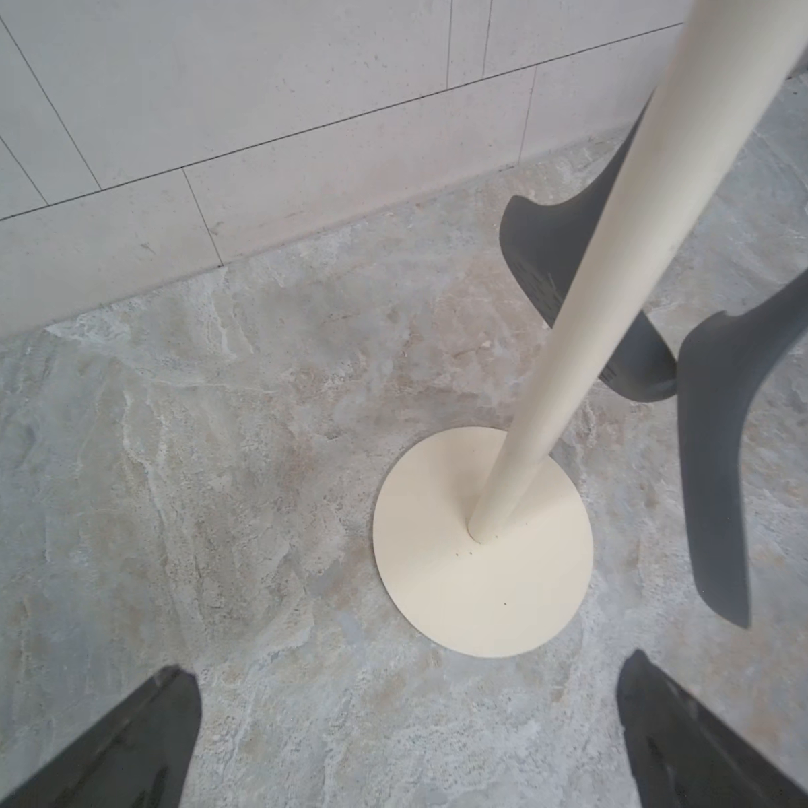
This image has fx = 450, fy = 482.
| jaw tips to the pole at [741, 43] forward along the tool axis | 0.024 m |
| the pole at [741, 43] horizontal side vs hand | right |
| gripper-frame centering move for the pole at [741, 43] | right 0.050 m; up 0.105 m |
